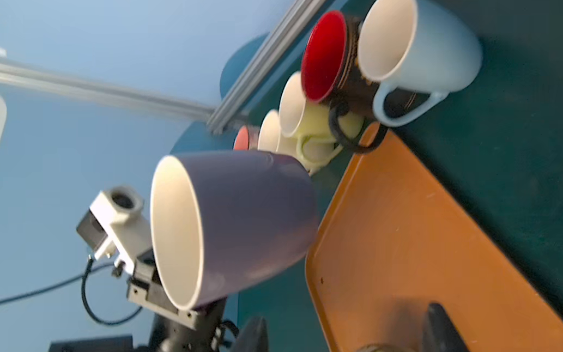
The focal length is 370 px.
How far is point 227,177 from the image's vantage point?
225mm

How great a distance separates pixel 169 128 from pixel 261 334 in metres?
0.92

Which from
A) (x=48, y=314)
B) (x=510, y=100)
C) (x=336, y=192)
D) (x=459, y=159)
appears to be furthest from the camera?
(x=48, y=314)

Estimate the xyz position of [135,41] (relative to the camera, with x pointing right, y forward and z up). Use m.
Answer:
(-0.283, 0.737, 0.253)

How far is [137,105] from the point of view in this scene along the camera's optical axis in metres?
0.92

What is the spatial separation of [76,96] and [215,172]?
2.610ft

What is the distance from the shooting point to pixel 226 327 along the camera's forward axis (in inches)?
14.03

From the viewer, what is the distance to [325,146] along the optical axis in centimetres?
51.6

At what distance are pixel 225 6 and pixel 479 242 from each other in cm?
53.7

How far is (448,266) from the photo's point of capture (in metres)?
0.35

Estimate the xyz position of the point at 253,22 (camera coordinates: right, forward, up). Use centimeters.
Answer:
(-5.1, 66.9, 27.2)

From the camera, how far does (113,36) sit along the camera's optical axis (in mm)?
725

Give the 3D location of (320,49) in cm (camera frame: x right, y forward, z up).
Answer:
(5.1, 44.3, 15.1)

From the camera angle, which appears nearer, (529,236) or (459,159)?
(529,236)

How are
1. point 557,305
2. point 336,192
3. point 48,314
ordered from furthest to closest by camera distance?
1. point 48,314
2. point 336,192
3. point 557,305

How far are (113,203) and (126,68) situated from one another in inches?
22.69

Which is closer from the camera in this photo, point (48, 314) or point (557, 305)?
point (557, 305)

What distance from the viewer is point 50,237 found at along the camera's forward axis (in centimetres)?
81.7

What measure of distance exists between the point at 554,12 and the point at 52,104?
937mm

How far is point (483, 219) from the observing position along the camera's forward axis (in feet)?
1.06

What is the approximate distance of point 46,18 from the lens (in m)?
0.68

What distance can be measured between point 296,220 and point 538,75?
0.23m
